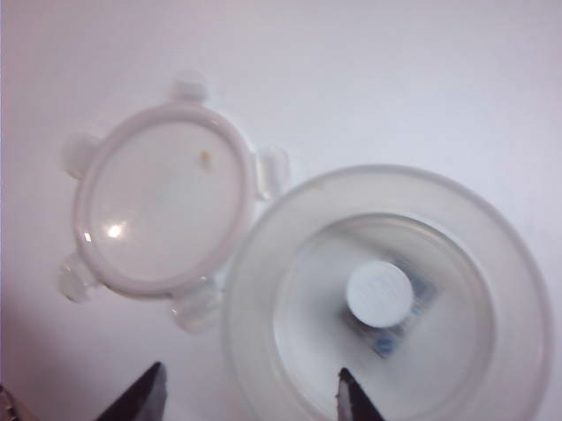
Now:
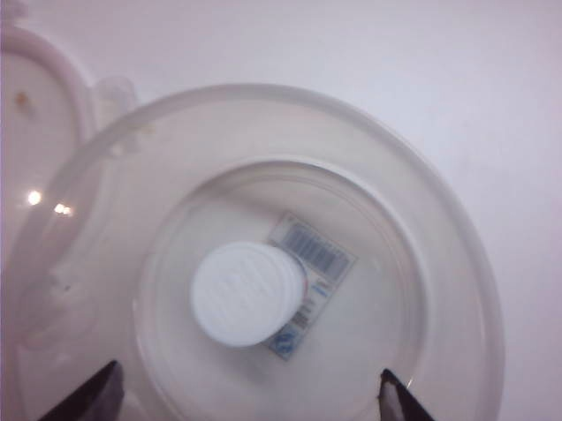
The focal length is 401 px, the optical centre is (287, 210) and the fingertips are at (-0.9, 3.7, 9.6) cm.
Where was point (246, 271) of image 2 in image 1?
[383, 280]
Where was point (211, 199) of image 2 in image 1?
[333, 236]
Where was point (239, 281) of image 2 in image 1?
[378, 286]
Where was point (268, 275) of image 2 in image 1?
[399, 283]
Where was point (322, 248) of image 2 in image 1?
[417, 279]
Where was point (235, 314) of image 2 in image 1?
[375, 307]
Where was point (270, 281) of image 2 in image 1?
[400, 288]
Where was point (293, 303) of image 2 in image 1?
[408, 308]
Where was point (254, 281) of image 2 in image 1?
[388, 288]
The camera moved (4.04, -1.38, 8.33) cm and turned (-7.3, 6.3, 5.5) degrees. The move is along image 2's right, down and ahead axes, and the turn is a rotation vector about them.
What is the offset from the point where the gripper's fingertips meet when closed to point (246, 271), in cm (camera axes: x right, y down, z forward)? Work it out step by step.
Match in image 1: (383, 280)
Lens distortion: small
Without the rotation = (383, 280) rotated by (7.3, -6.3, -5.5) degrees = (340, 220)
Disparity in x = 340 - 246 = 94 px
Pixels from centre = 340 - 287 = 53 px
Depth = (focal length * move right - pixels from centre * move ahead) / disparity = (401 * 4.04 - 53 * 8.33) / 94 = (1620.04 - 441.49) / 94 = 1178.55 / 94 = 12.5 cm
Right of the camera = (x - centre x) * depth / focal length = (246 - 287) * 12.5 / 401 = -1.3 cm
Down from the camera = (y - centre y) * depth / focal length = (271 - 210) * 12.5 / 401 = 1.9 cm
Offset = (right, down, depth) - fingertips = (-1.3, 1.9, 12.5) - (-0.9, 3.7, 9.6) = (-0.4, -1.8, 2.9) cm
Between the fingers? no
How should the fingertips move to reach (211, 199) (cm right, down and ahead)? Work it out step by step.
Match in image 1: (333, 236)
Lens distortion: small
Without the rotation = (333, 236) rotated by (7.3, -6.3, -5.5) degrees = (289, 182)
Disparity in x = 289 - 211 = 78 px
Pixels from centre = 289 - 287 = 2 px
Depth = (focal length * move right - pixels from centre * move ahead) / disparity = (401 * 4.04 - 2 * 8.33) / 78 = (1620.04 - 16.66) / 78 = 1603.38 / 78 = 20.6 cm
Right of the camera = (x - centre x) * depth / focal length = (211 - 287) * 20.6 / 401 = -3.9 cm
Down from the camera = (y - centre y) * depth / focal length = (199 - 210) * 20.6 / 401 = -0.6 cm
Offset = (right, down, depth) - fingertips = (-3.9, -0.6, 20.6) - (-0.9, 3.7, 9.6) = (-3.0, -4.3, 11.0) cm
Between the fingers? no
